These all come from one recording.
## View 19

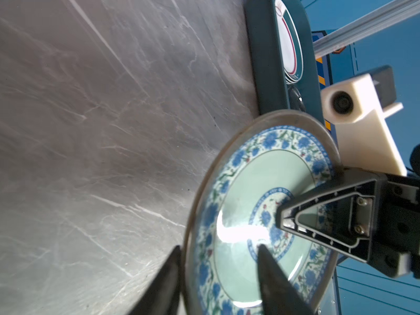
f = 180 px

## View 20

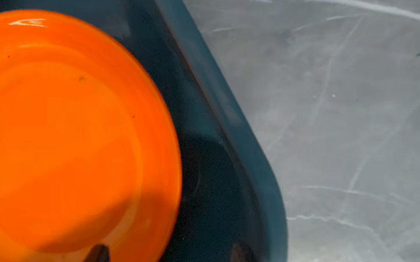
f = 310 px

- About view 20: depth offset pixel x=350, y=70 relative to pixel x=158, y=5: 3 inches.
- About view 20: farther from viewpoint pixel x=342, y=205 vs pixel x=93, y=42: Pixel x=342, y=205.
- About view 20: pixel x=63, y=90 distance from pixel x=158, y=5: 4 inches.
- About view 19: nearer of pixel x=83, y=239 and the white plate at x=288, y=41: Pixel x=83, y=239.
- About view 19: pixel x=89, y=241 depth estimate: 6 inches.
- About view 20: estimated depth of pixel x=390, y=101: 7 inches.
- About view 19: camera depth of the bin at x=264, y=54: 13 inches.
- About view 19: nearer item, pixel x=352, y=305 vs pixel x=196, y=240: Pixel x=196, y=240.
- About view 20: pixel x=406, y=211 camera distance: 7 inches.
